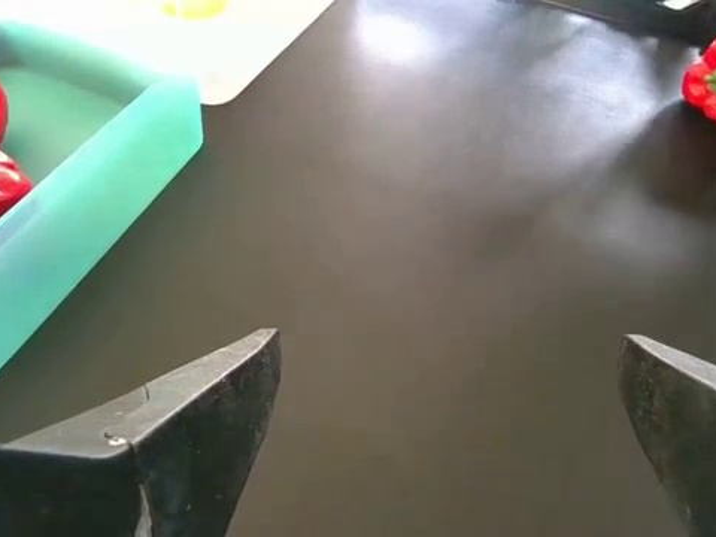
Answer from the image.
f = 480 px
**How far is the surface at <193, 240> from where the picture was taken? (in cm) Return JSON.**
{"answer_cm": 28.5}

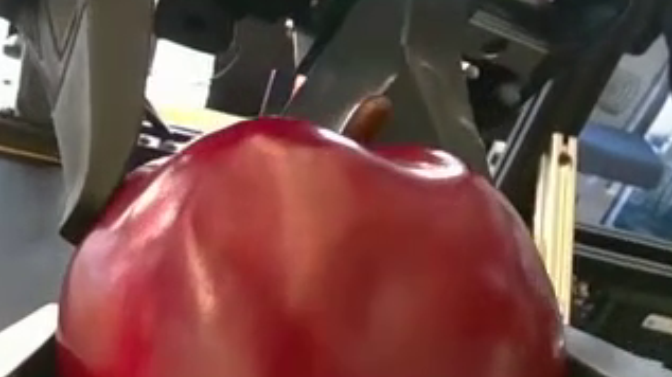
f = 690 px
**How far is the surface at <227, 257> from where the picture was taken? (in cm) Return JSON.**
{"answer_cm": 7.3}

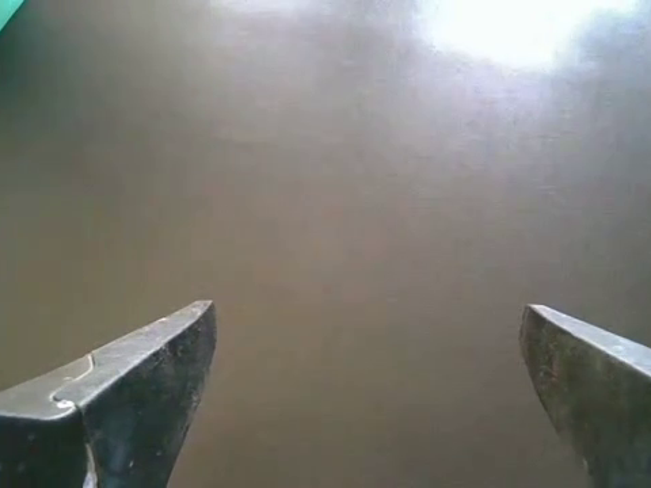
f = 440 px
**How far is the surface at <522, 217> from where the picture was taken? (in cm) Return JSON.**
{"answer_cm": 20.8}

